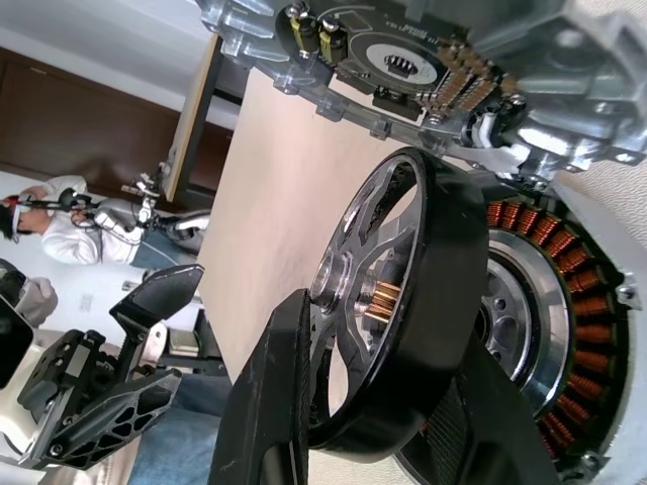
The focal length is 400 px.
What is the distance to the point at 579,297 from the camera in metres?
0.093

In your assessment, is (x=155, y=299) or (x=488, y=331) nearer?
(x=488, y=331)

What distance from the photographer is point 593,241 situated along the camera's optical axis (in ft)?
0.306

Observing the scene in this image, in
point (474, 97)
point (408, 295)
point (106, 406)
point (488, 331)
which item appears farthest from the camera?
point (106, 406)

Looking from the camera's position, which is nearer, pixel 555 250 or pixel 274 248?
pixel 555 250

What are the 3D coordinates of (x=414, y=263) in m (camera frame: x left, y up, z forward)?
(-0.015, -0.004, 0.062)

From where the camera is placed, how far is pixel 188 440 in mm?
585

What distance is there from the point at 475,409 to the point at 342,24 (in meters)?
0.072

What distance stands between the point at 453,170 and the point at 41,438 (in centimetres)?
20.8

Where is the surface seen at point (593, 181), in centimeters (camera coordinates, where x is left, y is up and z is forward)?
(-8.1, 1.7, 11.8)

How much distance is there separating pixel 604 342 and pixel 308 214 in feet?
0.741

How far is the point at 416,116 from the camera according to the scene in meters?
0.108

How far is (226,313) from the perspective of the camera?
439 millimetres

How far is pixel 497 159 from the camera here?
10.2 cm

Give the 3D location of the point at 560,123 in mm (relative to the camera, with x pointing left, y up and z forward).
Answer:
(-43, 21, 71)

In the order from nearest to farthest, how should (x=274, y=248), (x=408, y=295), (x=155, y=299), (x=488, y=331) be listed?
(x=408, y=295) → (x=488, y=331) → (x=155, y=299) → (x=274, y=248)

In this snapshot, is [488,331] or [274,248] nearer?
[488,331]

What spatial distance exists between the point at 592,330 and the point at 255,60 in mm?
101

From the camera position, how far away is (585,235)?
0.095 metres

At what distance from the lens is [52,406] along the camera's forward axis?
19.0 cm

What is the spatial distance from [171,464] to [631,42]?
0.652 meters

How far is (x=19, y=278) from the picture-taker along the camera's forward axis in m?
0.224
